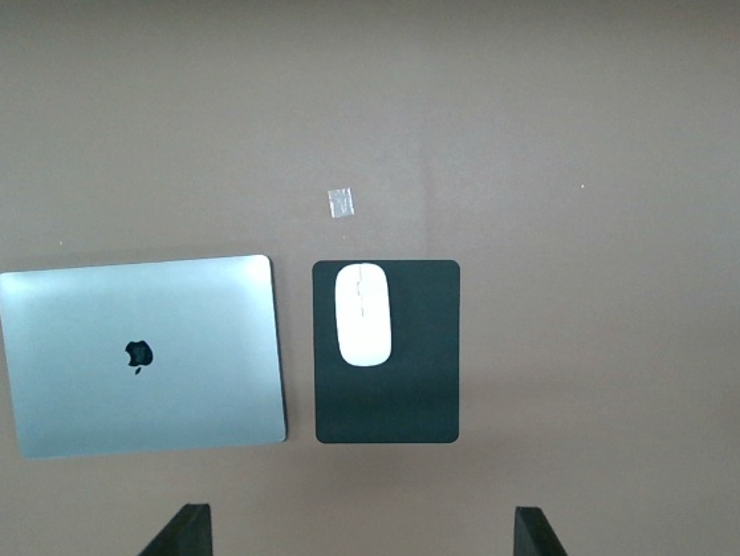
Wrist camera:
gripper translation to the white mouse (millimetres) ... 29 to the left; 62 up; 403 forward
